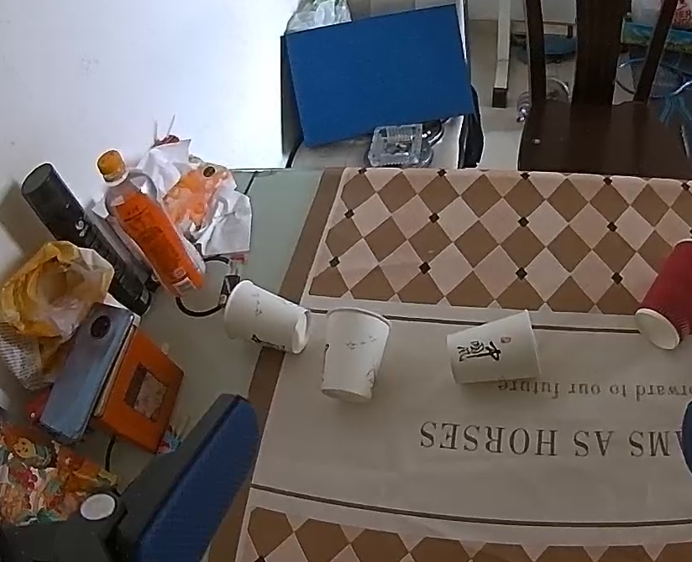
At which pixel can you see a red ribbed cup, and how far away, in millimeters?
(684, 292), 466 millimeters

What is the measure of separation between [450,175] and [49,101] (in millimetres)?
575

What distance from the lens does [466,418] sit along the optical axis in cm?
52.6

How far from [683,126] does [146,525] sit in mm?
1925

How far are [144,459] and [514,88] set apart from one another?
6.490 feet

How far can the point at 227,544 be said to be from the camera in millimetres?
502

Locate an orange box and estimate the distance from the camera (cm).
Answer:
(142, 394), 55.8 cm

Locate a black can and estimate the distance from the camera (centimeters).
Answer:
(70, 206), 55.7 centimeters

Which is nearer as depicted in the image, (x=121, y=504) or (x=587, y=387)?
(x=121, y=504)

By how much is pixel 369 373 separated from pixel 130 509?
462 mm

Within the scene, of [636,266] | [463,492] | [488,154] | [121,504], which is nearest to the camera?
[121,504]

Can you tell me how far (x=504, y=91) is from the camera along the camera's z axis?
1.887m

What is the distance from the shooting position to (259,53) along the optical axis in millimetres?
1066

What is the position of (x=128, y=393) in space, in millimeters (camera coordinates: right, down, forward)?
(-248, 125, 533)

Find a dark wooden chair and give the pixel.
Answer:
(597, 49)

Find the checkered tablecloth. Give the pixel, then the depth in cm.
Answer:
[548, 215], 65.1 cm

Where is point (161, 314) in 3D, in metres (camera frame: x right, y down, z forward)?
(-0.265, 0.050, 0.704)

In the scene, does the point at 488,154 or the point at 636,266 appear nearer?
the point at 636,266

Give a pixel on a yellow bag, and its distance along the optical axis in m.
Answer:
(44, 300), 0.535 m

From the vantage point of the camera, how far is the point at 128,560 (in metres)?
0.075

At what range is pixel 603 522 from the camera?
16.64 inches

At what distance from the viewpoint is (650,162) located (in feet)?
3.599

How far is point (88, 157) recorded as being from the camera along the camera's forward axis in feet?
2.117
